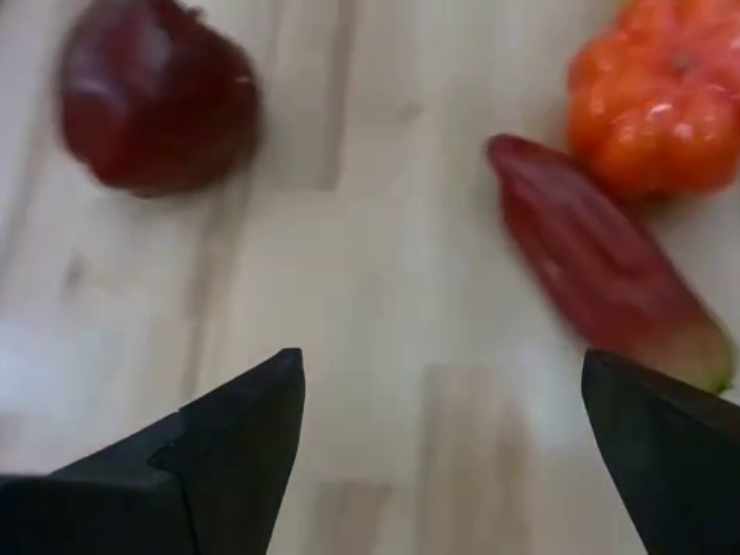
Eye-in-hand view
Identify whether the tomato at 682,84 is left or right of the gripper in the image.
right
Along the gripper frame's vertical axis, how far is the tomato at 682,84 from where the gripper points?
up by 6.1 centimeters
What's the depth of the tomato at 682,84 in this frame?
approximately 16.7 centimeters
